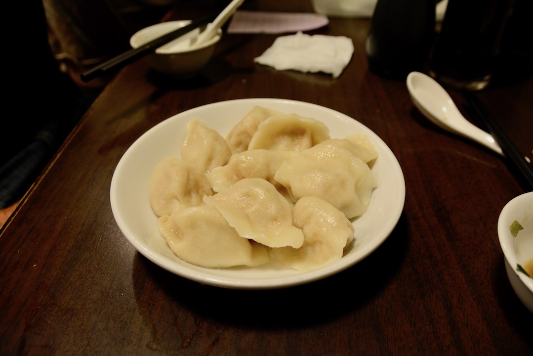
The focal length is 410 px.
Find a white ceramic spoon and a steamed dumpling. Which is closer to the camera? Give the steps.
White ceramic spoon: pixel (444, 110), depth: about 38.8 cm
Steamed dumpling: pixel (208, 239), depth: about 24.4 cm
Comparison: 24.4 < 38.8
Answer: steamed dumpling
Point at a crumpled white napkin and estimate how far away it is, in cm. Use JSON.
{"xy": [309, 54], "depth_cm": 48.8}
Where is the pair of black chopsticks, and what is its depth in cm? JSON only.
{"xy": [143, 49], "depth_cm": 40.2}
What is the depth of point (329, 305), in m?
0.24
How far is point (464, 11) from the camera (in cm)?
37.8
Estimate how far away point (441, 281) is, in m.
0.25
